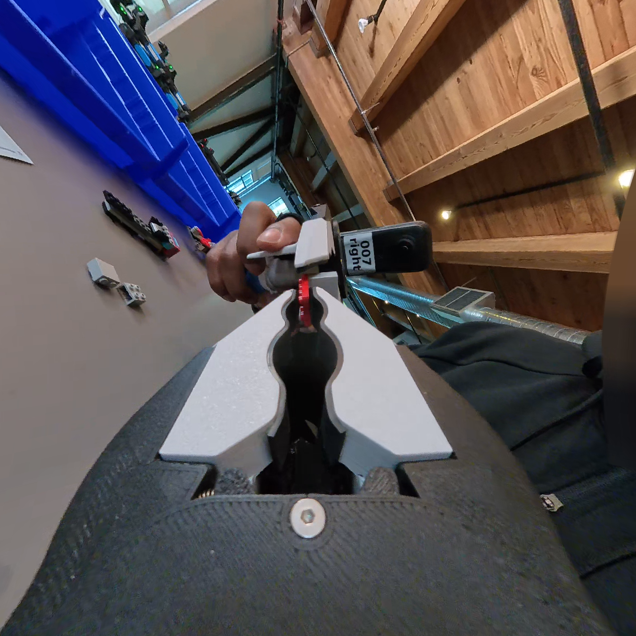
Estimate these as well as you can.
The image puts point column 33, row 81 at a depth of 27 centimetres.
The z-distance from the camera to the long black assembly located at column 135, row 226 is 31 centimetres.
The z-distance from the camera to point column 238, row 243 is 22 centimetres.
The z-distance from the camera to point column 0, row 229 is 15 centimetres.
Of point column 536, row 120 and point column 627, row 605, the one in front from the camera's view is point column 627, row 605.
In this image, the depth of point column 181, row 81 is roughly 420 centimetres.
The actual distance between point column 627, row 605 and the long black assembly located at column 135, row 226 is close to 47 centimetres.
